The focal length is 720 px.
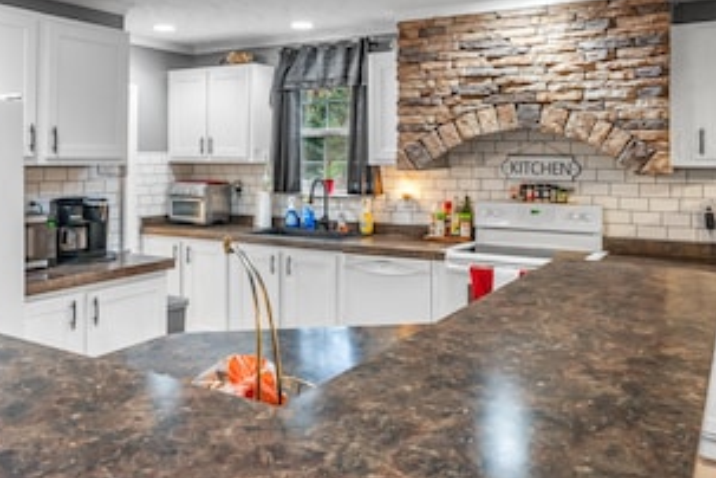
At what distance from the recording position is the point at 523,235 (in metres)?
4.78

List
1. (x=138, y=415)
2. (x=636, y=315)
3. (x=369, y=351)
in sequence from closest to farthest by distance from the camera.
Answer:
(x=138, y=415), (x=636, y=315), (x=369, y=351)

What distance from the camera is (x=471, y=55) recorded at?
433 centimetres

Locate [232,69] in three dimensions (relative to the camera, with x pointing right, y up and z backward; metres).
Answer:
(-1.00, 1.35, -5.53)

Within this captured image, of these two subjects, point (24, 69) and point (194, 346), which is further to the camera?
point (24, 69)

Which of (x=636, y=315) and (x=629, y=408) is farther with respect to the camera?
(x=636, y=315)

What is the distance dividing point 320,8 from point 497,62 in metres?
1.14

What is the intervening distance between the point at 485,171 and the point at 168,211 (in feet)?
8.76

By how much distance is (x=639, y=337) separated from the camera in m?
1.55

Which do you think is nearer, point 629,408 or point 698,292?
point 629,408

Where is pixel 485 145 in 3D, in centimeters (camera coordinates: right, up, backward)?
(83, 64, -487)

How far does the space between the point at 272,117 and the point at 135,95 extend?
114 cm

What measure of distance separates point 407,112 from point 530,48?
84 cm

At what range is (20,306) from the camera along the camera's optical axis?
2.96 m

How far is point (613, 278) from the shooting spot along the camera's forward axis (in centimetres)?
218

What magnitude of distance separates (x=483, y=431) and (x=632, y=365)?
48 cm

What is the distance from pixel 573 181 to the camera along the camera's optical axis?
4.64 m

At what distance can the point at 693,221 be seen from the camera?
433 centimetres

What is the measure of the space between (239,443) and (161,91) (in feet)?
17.7

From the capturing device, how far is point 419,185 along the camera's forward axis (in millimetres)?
5191

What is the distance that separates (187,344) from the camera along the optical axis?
2315 millimetres

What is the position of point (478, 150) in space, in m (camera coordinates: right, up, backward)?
(0.78, 0.61, -4.89)

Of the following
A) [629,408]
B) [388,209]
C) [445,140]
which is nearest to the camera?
[629,408]
